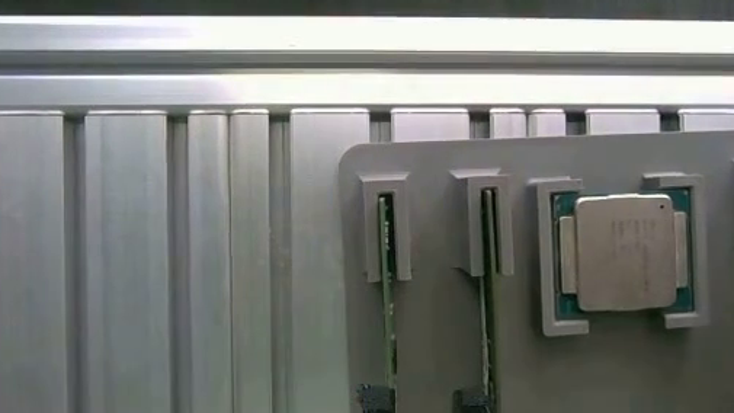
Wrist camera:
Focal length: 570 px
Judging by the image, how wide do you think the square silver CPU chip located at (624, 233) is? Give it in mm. 38
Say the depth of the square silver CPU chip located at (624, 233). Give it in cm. 21.2
